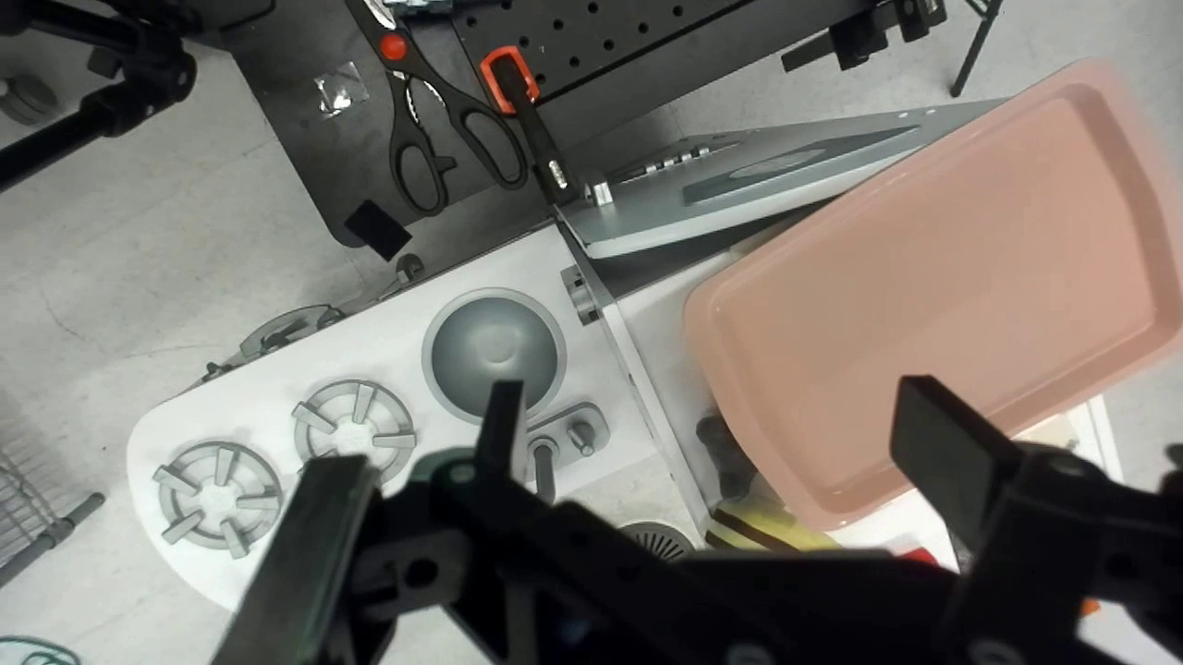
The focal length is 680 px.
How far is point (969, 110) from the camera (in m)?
0.343
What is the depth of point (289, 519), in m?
0.101
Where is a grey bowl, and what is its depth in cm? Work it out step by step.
Position in the image: (494, 335)
Endpoints: (423, 363), (563, 344)
Apparent size = sqrt((563 - 423)**2 + (363 - 344)**2) = 141 px
True size ~ 15.9 cm
Depth = focal length * true size / apparent size = 680 * 15.9 / 141 = 76.7 cm
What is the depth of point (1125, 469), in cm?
140.5
